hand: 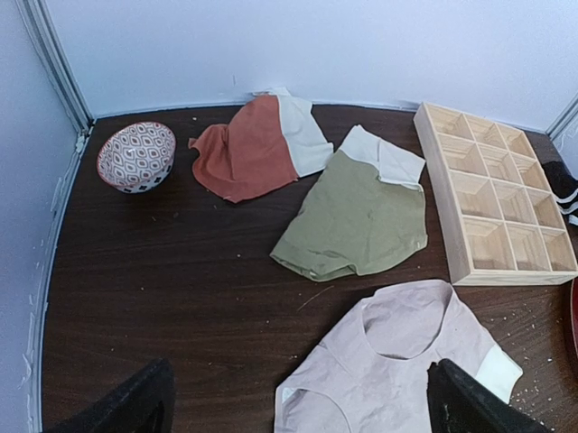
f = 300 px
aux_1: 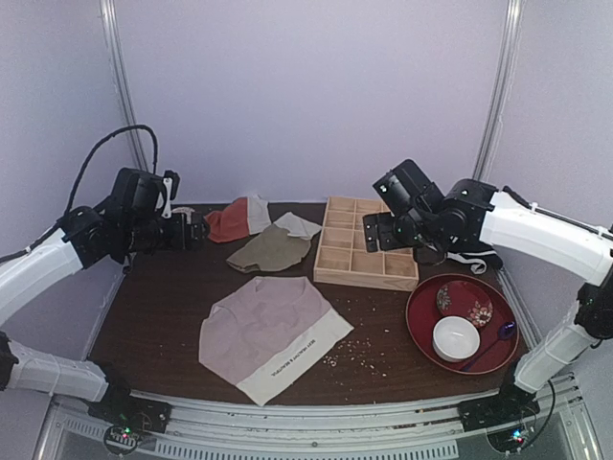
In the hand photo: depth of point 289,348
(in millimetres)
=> about 327 mm
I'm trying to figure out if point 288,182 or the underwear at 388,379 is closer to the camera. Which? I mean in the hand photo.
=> the underwear at 388,379
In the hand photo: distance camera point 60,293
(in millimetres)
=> about 314 mm
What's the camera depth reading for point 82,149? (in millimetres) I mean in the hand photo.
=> about 437 mm
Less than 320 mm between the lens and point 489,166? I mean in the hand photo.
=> no
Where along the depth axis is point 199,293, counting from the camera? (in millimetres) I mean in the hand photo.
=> about 345 mm
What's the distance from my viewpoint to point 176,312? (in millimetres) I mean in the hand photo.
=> about 330 mm
